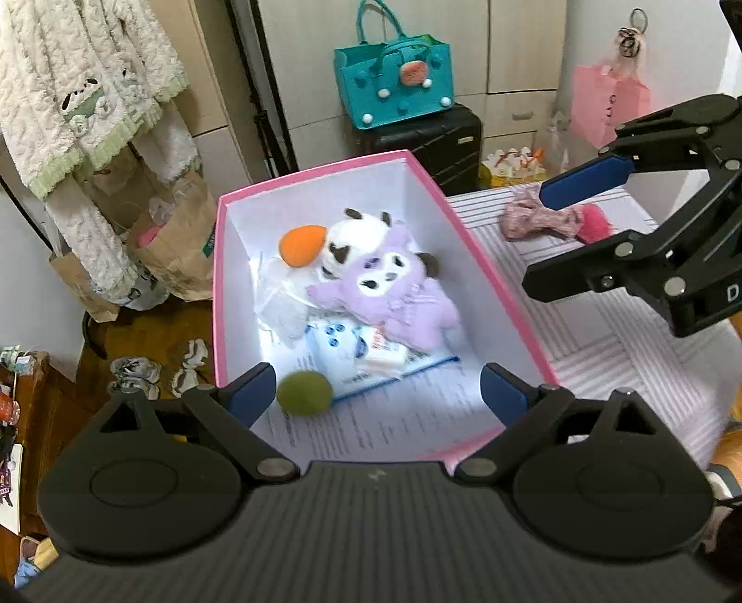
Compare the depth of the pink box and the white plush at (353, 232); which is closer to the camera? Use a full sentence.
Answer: Comparing the pink box with the white plush at (353, 232), the nearer to the camera is the pink box.
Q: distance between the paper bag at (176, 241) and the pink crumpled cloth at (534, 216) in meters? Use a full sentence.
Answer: The straight-line distance between the paper bag at (176, 241) and the pink crumpled cloth is 0.873 meters.
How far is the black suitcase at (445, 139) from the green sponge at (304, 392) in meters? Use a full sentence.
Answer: The actual distance between the black suitcase and the green sponge at (304, 392) is close to 0.804 meters.
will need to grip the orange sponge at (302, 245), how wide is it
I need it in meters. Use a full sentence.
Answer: The orange sponge at (302, 245) measures 0.048 meters across.
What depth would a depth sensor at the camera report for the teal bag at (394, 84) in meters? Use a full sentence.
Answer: From the viewpoint of this photo, the teal bag at (394, 84) is 0.754 meters away.
